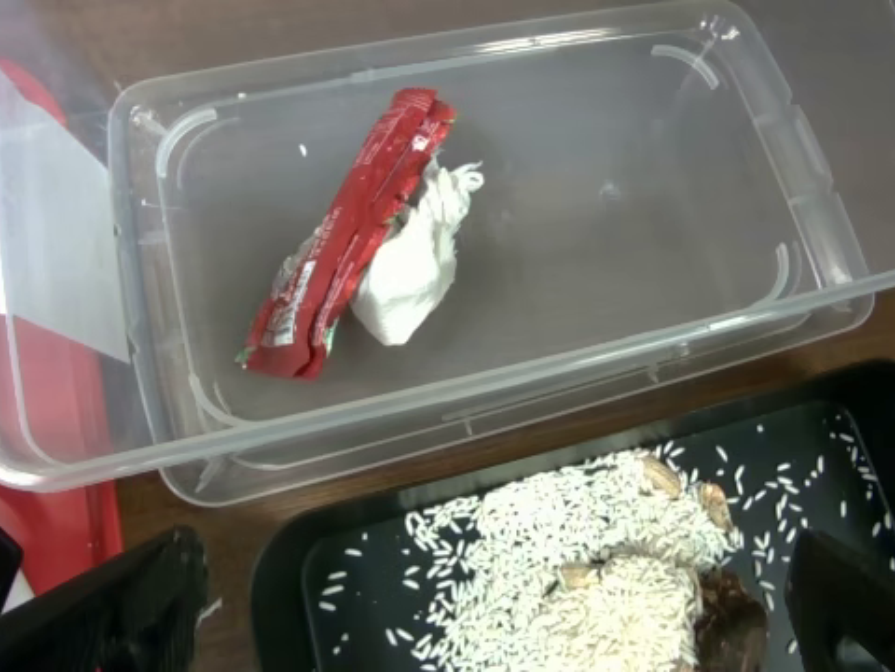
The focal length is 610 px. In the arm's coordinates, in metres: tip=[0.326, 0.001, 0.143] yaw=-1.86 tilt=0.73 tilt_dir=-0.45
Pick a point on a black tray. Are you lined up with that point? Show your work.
Black tray: at (867, 411)
Going straight down, the gripper lands at: (440, 531)
Offset right in the image ≈ 0.184 m
Offset up in the image ≈ 0.052 m
Image right, in the arm's axes = (cos(yaw), sin(yaw)) = (cos(-1.86), sin(-1.86)) = (-0.285, -0.958)
Image up, in the arm's axes = (-sin(yaw), cos(yaw)) = (0.958, -0.285)
Move = offset right · image right + offset up · image up = 0.184 · (-0.285, -0.958) + 0.052 · (0.958, -0.285) = (-0.003, -0.191) m
New position = tip + move = (0.326, 0.001) + (-0.003, -0.191) = (0.323, -0.190) m
Distance to move = √((-0.003)² + (-0.191)²) = 0.191 m
Lined up (within 0.02 m)? 0.191 ≥ 0.02, so no
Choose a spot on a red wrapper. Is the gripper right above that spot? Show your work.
Red wrapper: at (317, 280)
Going straight down, the gripper lands at: (440, 531)
Offset right in the image ≈ -0.048 m
Offset up in the image ≈ 0.085 m
Image right, in the arm's axes = (cos(yaw), sin(yaw)) = (cos(-1.86), sin(-1.86)) = (-0.285, -0.958)
Image up, in the arm's axes = (-sin(yaw), cos(yaw)) = (0.958, -0.285)
Move = offset right · image right + offset up · image up = -0.048 · (-0.285, -0.958) + 0.085 · (0.958, -0.285) = (0.095, 0.022) m
New position = tip + move = (0.326, 0.001) + (0.095, 0.022) = (0.421, 0.023) m
Distance to move = √(0.095² + 0.022²) = 0.098 m
Lined up (within 0.02 m)? 0.098 ≥ 0.02, so no
